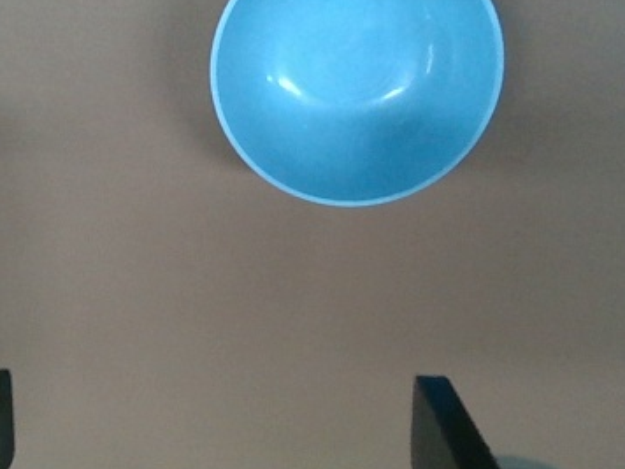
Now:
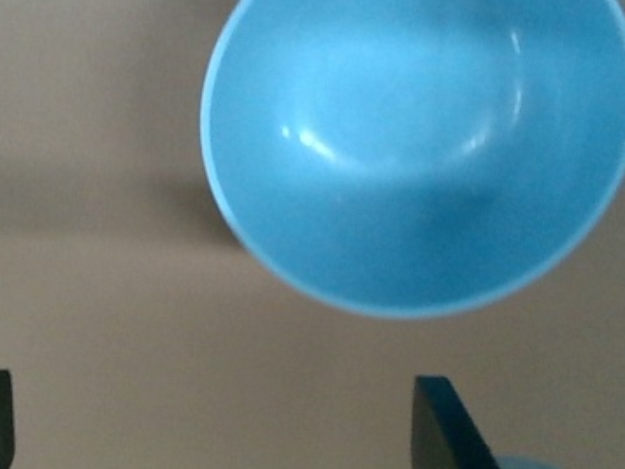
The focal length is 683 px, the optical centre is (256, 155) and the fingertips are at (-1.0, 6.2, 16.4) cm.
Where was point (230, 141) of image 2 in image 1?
[231, 87]
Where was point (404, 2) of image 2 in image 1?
out of view
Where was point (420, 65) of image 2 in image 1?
[364, 31]
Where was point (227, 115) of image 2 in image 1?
[228, 68]
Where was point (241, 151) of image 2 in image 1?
[239, 94]
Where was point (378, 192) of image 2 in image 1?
[335, 118]
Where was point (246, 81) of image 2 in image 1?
[242, 45]
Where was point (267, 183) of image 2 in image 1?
[258, 115]
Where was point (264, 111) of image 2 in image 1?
[254, 65]
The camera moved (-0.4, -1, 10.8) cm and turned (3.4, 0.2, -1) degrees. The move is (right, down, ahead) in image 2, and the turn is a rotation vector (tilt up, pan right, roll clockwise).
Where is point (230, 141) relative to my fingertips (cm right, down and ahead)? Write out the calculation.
Match in image 1: (231, 87)
Lens distortion: small, but the shift is too small to rely on once the turn is undone
Estimated depth ≈ 22.8 cm
Right of the camera = (x - centre x) · depth / focal length = (230 - 256) · 22.8 / 683 = -0.9 cm
Down from the camera = (y - centre y) · depth / focal length = (141 - 155) · 22.8 / 683 = -0.5 cm
Offset = (right, down, depth) - fingertips = (-0.9, -0.5, 22.8) - (-1.0, 6.2, 16.4) = (0.1, -6.7, 6.4) cm
Between the fingers? no
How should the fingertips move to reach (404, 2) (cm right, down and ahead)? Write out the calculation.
Match in image 1: out of view, so can't triangulate
Estimated depth ≈ 24.3 cm
Right of the camera = (x - centre x) · depth / focal length = (404 - 256) · 24.3 / 683 = 5.3 cm
Down from the camera = (y - centre y) · depth / focal length = (2 - 155) · 24.3 / 683 = -5.4 cm
Offset = (right, down, depth) - fingertips = (5.3, -5.4, 24.3) - (-1.0, 6.2, 16.4) = (6.3, -11.6, 7.9) cm
Between the fingers? no
